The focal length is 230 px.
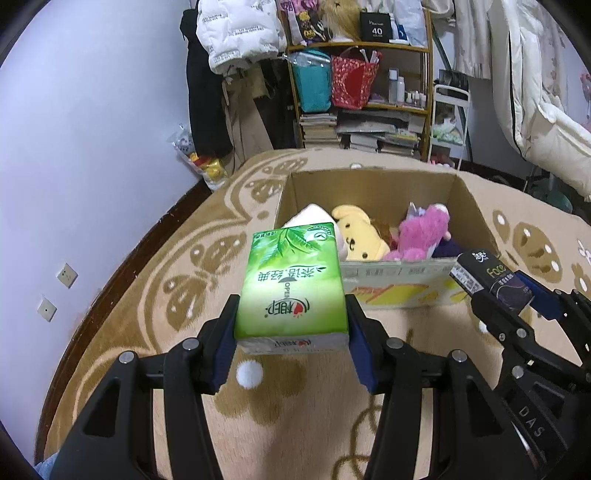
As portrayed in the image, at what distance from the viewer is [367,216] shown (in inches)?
12.08

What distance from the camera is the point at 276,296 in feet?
0.34

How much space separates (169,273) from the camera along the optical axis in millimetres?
366

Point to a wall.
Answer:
[74, 148]

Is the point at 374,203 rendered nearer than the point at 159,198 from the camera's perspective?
Yes

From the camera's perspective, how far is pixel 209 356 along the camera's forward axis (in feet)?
0.23

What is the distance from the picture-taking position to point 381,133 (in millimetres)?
1037

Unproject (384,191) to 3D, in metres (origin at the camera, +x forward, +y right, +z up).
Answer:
(0.296, 0.129, 0.069)

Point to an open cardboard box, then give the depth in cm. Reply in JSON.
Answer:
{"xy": [399, 292], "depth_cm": 22.6}

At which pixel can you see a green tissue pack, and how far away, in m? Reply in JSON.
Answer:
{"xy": [292, 284], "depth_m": 0.108}

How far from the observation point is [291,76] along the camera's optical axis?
0.90 m

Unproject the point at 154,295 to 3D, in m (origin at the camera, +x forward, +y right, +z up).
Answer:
(0.335, -0.237, -0.094)

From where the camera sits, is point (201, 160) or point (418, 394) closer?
point (418, 394)

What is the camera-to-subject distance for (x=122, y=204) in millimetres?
872

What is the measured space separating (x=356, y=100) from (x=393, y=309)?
96.9cm

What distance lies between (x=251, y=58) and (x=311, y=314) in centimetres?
110.2

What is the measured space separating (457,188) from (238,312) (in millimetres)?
315

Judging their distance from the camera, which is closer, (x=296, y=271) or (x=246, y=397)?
(x=296, y=271)

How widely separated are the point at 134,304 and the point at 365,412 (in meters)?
0.39

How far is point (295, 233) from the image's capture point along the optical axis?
13.5 cm
